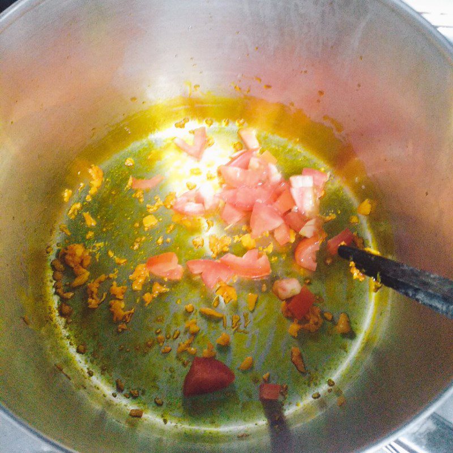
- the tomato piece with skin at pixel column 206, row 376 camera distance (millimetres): 311
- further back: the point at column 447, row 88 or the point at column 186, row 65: point at column 186, row 65
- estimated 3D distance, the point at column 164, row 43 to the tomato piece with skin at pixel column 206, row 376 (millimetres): 185
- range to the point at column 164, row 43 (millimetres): 349
